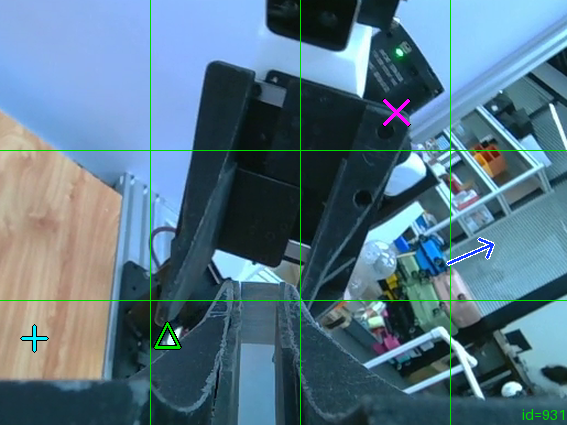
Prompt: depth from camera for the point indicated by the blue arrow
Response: 4.223 meters.

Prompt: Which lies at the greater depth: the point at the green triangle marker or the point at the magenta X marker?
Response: The point at the green triangle marker.

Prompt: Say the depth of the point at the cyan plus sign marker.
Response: 0.484 meters.

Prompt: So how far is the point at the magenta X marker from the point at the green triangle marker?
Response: 0.491 meters.

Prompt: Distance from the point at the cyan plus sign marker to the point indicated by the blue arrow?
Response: 4.286 meters.

